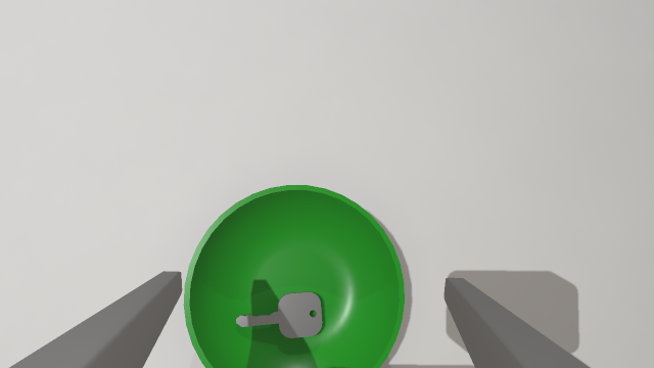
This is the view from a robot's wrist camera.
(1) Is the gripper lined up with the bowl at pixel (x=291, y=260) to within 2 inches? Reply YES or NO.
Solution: YES.
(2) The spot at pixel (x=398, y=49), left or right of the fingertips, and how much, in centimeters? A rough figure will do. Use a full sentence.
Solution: The sideways correction needed to align the end effector with the spot at pixel (x=398, y=49) is 6 centimeters right.
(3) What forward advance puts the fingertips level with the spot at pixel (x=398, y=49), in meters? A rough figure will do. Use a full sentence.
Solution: The approach-axis offset between the TCP and the spot at pixel (x=398, y=49) is 0.15 meters.
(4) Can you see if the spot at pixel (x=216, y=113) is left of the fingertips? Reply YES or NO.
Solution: YES.
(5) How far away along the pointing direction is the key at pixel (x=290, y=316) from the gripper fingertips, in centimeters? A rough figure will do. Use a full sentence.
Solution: Depth-wise, along the approach, the key at pixel (x=290, y=316) lies in front of the fingers by 6 centimeters.
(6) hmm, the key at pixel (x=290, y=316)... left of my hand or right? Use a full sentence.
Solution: The key at pixel (x=290, y=316) lies to the gripper's left.
